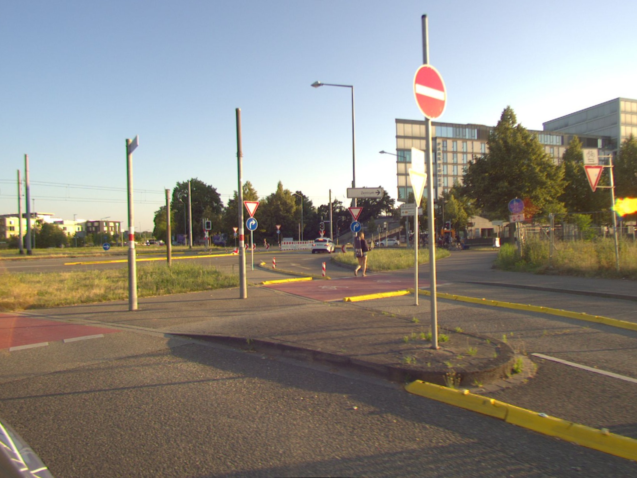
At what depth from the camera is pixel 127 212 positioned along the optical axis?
28.0ft

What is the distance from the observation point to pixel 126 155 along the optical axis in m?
8.53

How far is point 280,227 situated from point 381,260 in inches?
1812

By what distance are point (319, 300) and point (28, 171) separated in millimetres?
37021

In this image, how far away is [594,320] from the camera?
654cm

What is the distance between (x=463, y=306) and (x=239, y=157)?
20.1 feet

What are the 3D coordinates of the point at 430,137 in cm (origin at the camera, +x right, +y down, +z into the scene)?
(125, -110, 442)

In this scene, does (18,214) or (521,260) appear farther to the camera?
(18,214)

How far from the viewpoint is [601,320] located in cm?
644

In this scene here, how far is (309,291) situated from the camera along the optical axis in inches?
434

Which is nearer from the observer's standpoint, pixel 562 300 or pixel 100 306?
pixel 562 300

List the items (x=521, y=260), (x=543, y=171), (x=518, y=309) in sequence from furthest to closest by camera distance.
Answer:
(x=543, y=171) > (x=521, y=260) > (x=518, y=309)

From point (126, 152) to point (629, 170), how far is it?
192ft

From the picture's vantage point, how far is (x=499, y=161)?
1583 inches

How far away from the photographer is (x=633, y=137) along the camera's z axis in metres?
50.4

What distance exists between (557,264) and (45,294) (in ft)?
50.5

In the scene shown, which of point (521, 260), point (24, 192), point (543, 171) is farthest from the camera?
point (543, 171)

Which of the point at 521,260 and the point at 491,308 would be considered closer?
the point at 491,308

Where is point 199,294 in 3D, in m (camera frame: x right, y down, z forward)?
(-3.28, 1.48, 10.99)

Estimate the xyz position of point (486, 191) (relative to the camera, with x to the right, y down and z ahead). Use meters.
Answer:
(18.59, -5.13, 43.77)

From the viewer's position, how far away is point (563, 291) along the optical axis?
33.3 ft

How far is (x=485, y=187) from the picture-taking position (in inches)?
1620

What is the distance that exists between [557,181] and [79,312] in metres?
45.0
